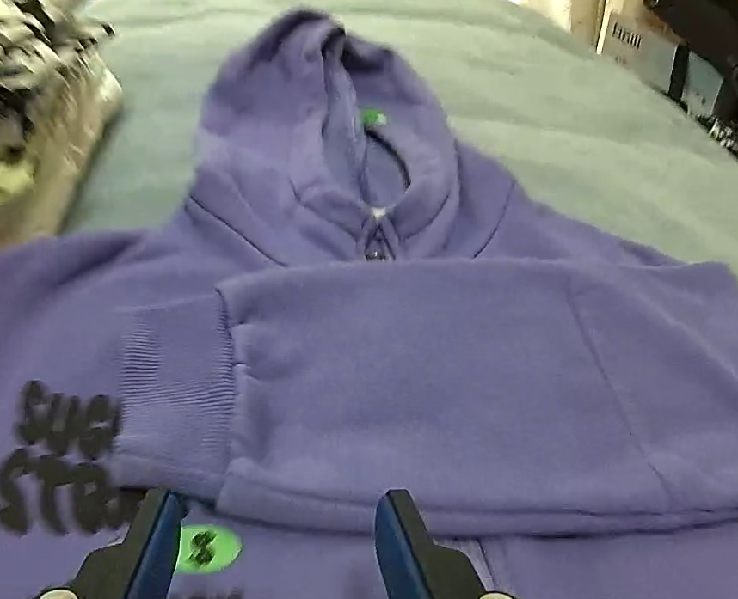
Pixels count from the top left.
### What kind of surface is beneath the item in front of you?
A pale green cloth surface, like a bed

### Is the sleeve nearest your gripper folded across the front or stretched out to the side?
Folded across the front

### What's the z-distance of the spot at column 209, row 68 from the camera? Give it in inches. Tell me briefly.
Its depth is about 19.8 inches.

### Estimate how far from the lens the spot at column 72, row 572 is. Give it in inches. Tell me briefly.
The camera is 5.8 inches from the spot at column 72, row 572.

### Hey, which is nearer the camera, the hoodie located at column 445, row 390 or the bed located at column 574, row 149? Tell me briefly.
The nearer one is the hoodie.

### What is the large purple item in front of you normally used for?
Wearing to keep warm

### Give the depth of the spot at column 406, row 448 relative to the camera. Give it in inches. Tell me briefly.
Depth: 8.2 inches.

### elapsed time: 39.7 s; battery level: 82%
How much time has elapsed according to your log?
39.7 s

